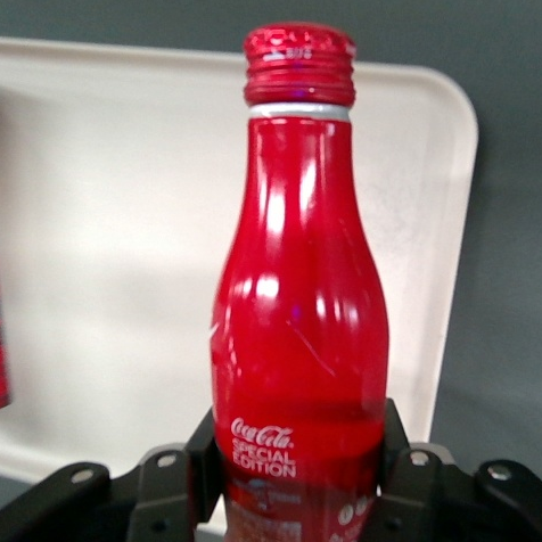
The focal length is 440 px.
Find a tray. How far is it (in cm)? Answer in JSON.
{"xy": [112, 146], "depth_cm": 27.2}
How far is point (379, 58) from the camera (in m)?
0.242
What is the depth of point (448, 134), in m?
0.239
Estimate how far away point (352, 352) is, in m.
0.108
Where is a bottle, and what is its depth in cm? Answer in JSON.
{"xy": [300, 342], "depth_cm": 10.4}
